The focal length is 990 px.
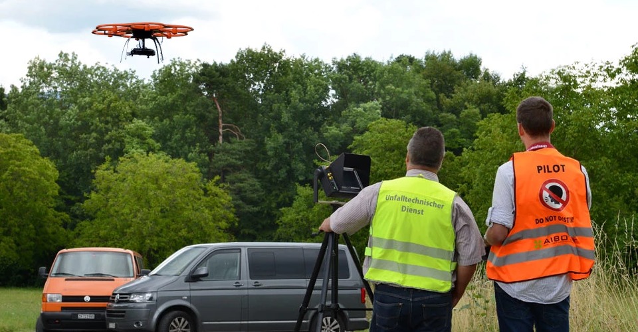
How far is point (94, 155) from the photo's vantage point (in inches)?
2852

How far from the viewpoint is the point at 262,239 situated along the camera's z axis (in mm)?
70000

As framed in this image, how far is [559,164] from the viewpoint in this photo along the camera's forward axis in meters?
5.49

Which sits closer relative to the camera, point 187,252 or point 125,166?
point 187,252

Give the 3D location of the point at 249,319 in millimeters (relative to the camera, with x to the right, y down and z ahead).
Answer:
(-1176, 2593, 16703)

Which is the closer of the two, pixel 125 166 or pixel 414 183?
pixel 414 183

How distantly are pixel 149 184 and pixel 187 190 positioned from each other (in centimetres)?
265

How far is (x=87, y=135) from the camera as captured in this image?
7244cm

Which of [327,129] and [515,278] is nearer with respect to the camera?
[515,278]

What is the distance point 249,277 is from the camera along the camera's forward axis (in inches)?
664

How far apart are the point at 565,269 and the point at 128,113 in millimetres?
70332

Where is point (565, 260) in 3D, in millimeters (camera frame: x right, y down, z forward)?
(1343, 517, 5383)

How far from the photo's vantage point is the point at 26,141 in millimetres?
68188

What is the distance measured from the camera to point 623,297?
9.39 m

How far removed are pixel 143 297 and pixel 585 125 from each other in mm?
35130

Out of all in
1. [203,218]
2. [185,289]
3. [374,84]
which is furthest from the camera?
[374,84]

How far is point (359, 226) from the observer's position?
5797 millimetres

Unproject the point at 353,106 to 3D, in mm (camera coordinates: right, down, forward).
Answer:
(2512, -4366, 72438)

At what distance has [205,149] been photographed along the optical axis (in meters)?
73.6

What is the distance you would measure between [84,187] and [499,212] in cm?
7044

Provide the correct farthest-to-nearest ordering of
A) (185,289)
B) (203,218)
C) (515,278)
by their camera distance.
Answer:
(203,218), (185,289), (515,278)

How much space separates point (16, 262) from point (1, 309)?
3824cm

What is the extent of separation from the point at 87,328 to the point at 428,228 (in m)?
13.6
